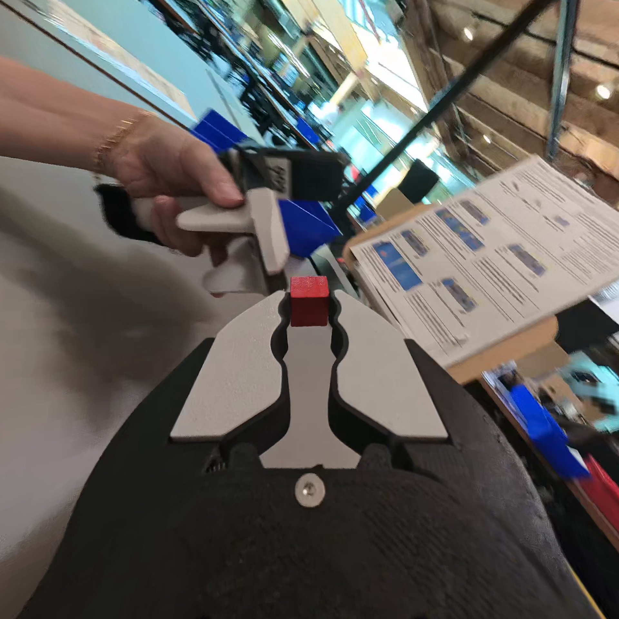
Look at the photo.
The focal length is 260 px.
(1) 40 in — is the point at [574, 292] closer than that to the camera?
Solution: yes
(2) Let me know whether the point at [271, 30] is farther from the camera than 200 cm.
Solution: yes
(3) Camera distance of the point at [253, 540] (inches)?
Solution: 1.7 in
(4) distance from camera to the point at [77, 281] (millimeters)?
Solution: 221 mm
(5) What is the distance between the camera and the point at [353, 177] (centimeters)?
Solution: 479.3 cm
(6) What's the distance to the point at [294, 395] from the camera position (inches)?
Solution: 12.7 in
